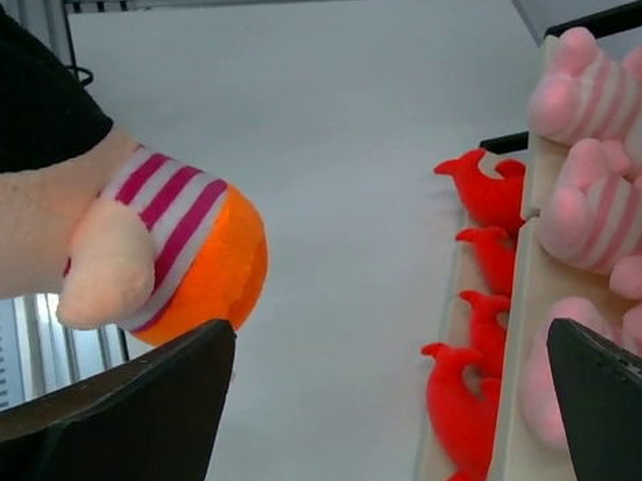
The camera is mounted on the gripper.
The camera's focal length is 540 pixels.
The Euclidean distance from the gripper fingertips to the pale pink plush animal @ (596, 97) is 380 mm.
